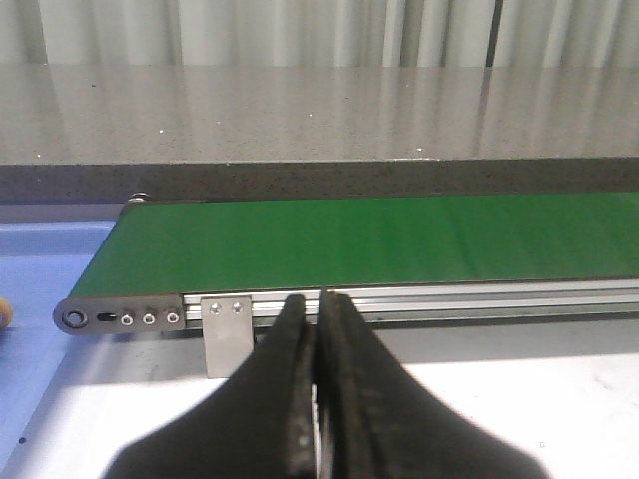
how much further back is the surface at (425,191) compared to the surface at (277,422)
0.456 m.

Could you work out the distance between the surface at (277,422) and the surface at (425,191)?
0.474 m.

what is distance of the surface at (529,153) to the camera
0.525 m.

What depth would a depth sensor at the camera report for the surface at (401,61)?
1.110 m.

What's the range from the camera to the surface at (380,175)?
0.510 m.

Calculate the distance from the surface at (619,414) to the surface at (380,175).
0.287 m.

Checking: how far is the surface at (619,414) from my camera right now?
0.328 m.

